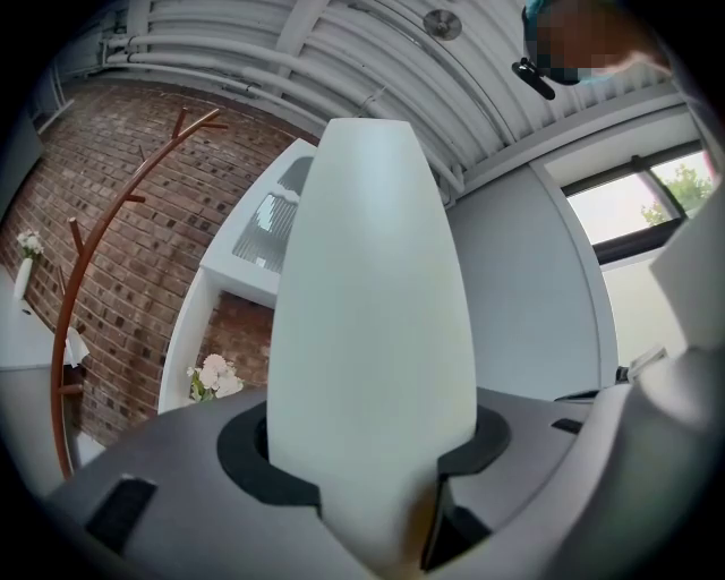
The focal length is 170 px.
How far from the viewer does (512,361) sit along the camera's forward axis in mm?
753

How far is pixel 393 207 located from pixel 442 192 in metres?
1.581

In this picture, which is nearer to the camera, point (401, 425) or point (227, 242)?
point (401, 425)

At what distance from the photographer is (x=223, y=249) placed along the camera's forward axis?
1.202 ft

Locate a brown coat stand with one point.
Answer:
(78, 273)

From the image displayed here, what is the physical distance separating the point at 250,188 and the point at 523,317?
1.419 metres

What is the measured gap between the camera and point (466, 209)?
1.390 m

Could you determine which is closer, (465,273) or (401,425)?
(401,425)

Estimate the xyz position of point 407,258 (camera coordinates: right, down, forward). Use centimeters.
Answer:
(1.5, -1.1, 5.9)

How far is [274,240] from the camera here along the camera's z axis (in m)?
0.453

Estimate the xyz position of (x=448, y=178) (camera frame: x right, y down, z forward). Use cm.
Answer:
(63.8, -86.9, 110.7)

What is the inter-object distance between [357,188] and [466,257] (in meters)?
1.438

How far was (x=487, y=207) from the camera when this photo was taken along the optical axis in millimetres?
1198

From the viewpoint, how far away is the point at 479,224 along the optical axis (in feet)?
4.004

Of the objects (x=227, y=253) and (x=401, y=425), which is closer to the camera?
(x=401, y=425)

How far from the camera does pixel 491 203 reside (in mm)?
1181

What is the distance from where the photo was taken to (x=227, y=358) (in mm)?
548

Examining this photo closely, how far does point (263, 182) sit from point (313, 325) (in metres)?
0.627
